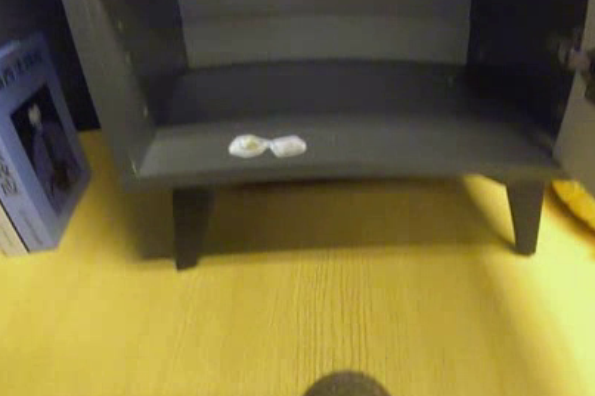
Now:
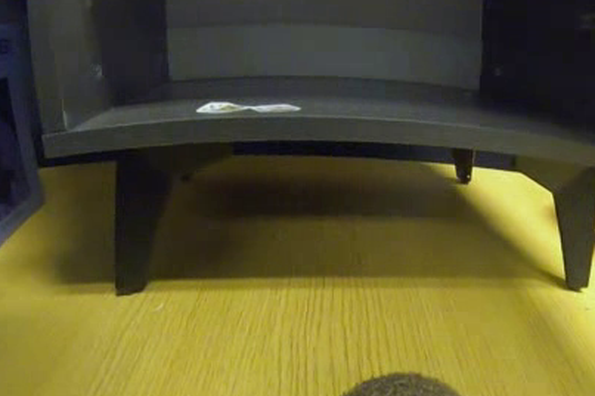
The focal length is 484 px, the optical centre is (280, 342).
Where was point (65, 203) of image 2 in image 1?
[109, 175]
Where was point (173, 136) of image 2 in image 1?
[215, 178]
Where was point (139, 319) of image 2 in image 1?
[197, 291]
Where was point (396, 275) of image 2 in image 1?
[383, 248]
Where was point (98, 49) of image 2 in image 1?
[140, 88]
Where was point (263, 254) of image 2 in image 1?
[283, 231]
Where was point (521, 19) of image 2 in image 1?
[503, 15]
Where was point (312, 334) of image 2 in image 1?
[320, 302]
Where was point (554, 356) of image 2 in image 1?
[490, 318]
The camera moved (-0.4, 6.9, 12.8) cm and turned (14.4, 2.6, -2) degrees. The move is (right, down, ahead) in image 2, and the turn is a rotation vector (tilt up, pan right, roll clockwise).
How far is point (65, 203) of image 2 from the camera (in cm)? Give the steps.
Same point in image 1: (109, 175)
Lens distortion: too large to triangulate
Estimated depth: about 47.5 cm
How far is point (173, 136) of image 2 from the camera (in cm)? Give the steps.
Same point in image 1: (215, 178)
Lens distortion: too large to triangulate
Estimated depth: about 22.5 cm
